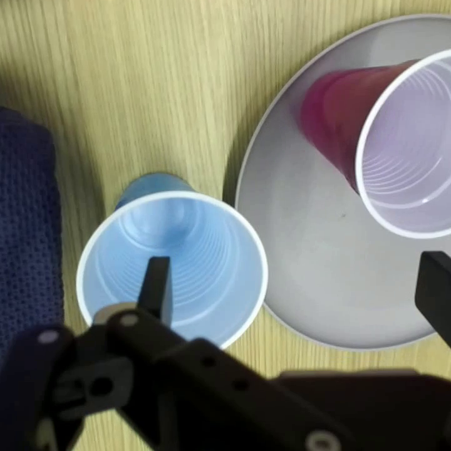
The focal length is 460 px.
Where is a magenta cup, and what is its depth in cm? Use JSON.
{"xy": [418, 124], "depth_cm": 28.8}
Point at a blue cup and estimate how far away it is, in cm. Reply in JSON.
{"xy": [170, 221], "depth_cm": 33.1}
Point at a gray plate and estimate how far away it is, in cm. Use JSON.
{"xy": [342, 264], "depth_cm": 37.3}
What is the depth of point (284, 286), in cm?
36.8
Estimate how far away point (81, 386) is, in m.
0.102
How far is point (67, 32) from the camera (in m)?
0.282
